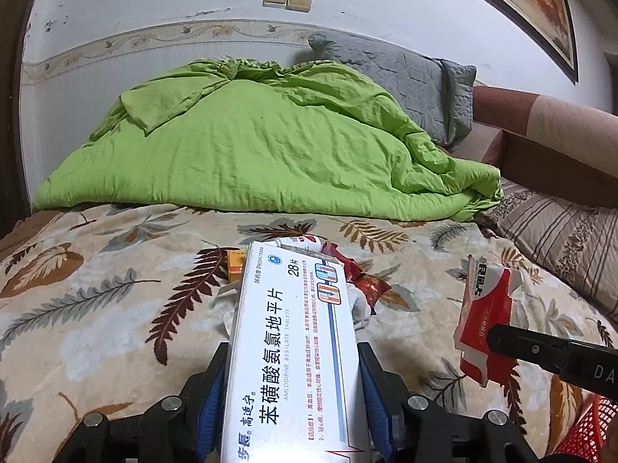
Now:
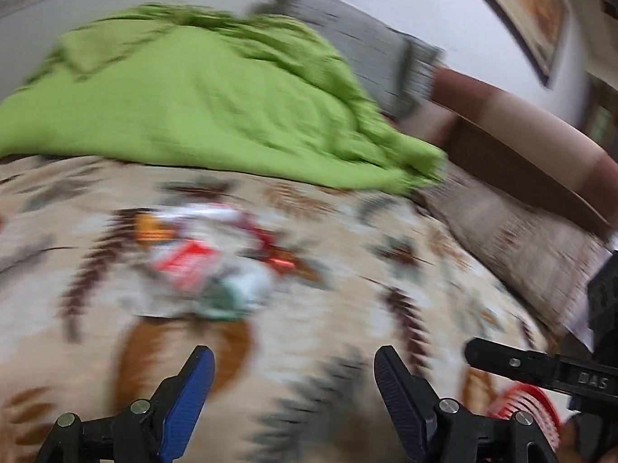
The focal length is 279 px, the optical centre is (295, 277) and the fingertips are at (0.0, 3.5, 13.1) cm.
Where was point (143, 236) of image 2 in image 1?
[233, 269]
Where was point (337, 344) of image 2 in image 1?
[433, 360]
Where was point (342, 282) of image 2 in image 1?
[429, 303]
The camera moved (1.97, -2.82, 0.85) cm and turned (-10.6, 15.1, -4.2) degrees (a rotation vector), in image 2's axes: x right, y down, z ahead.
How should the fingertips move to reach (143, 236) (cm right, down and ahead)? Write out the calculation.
In image 1: (233, 269)
Lens distortion: too large to triangulate
Depth by eye ≈ 28.3 cm
Right of the camera ≈ -17.4 cm
Down from the camera ≈ -4.7 cm
From the fingertips = (right, down, depth) - fingertips = (-17.4, -4.7, 28.3) - (0.0, 3.5, 13.1) = (-17.4, -8.2, 15.2) cm
Between the fingers? no
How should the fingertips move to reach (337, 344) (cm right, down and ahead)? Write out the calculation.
In image 1: (433, 360)
Lens distortion: too large to triangulate
Depth by eye ≈ 27.8 cm
Right of the camera ≈ 4.3 cm
Down from the camera ≈ 6.9 cm
From the fingertips = (right, down, depth) - fingertips = (4.3, 6.9, 27.8) - (0.0, 3.5, 13.1) = (4.3, 3.4, 14.7) cm
Between the fingers? no
